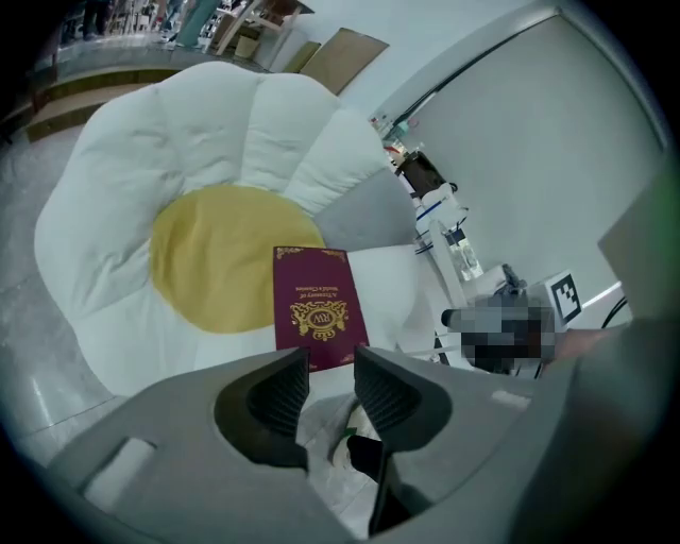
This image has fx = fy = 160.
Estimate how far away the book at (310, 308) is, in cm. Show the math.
True size: about 15.0 cm
Edge pixels: (274, 310), (360, 306)
Size in the image = sqrt((360 - 274)^2 + (310 - 306)^2) = 86 px
Depth = focal length * true size / size in the image = 160 * 15.0 / 86 = 27.9 cm
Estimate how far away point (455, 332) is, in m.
0.162
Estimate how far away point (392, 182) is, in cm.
46.9
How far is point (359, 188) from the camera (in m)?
0.455
